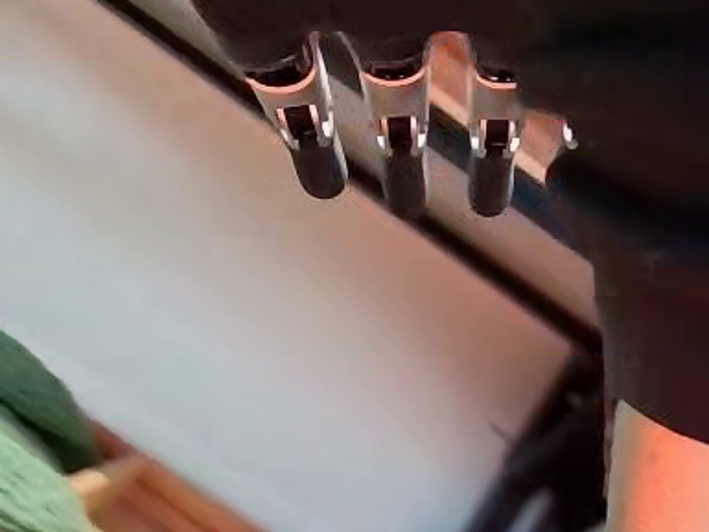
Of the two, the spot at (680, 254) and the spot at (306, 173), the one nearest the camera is the spot at (680, 254).
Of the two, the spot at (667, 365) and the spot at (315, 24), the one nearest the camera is the spot at (667, 365).
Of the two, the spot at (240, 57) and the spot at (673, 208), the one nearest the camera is the spot at (673, 208).
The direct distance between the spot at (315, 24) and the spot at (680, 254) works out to 6 centimeters.
